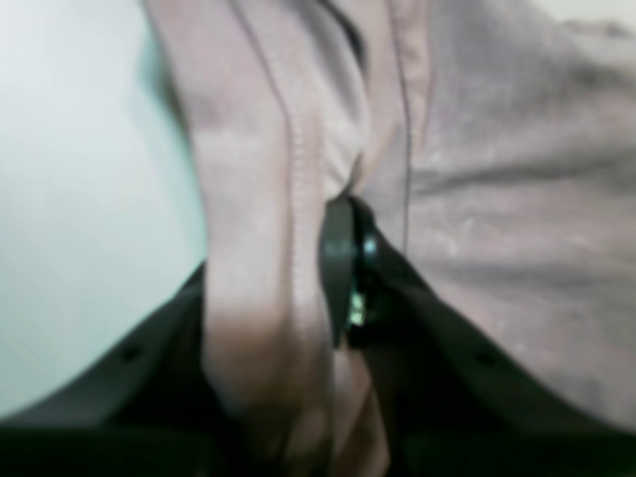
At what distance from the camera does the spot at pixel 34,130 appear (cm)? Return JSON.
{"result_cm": 8.4}
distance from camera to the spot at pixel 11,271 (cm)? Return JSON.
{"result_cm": 8.4}
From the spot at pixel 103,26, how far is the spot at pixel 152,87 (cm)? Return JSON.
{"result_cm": 1.8}
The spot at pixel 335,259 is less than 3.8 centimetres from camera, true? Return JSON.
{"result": false}
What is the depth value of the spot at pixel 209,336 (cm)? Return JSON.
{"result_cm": 7.8}
